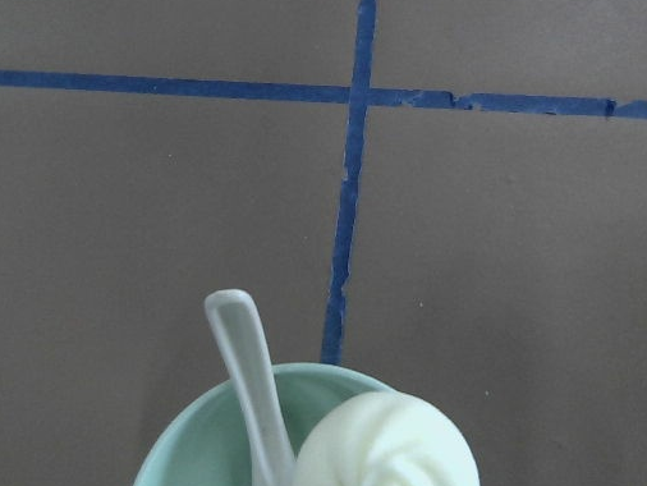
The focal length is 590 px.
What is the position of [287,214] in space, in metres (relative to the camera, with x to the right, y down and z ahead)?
(-0.019, -0.015, 0.306)

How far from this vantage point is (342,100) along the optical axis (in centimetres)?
31.4

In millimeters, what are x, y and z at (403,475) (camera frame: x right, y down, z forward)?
(21, 60, 154)

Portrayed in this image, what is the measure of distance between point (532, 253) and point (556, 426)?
8.0 cm

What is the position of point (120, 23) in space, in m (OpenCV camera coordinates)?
(-0.117, -0.127, 0.344)

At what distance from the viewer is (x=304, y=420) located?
26.1cm

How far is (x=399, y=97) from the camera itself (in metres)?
0.310

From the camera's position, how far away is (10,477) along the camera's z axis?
0.972 ft

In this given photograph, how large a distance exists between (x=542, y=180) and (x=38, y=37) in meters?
0.296

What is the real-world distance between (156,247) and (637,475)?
252 millimetres

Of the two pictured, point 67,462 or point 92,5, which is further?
point 92,5

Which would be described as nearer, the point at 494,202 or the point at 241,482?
the point at 241,482

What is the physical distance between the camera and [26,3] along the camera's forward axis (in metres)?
0.356

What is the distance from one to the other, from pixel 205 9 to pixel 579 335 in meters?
0.266

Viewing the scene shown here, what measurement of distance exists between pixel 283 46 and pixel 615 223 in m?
0.196

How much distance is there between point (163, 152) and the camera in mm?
323

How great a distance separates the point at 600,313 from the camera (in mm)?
274

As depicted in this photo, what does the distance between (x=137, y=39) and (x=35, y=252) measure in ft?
0.434

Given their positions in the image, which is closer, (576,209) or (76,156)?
(576,209)

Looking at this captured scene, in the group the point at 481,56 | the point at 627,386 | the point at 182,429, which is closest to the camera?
the point at 182,429

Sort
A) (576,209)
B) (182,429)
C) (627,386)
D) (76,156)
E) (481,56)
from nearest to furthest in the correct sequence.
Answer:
(182,429), (627,386), (576,209), (481,56), (76,156)

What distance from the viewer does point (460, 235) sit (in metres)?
0.291

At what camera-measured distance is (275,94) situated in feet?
1.051
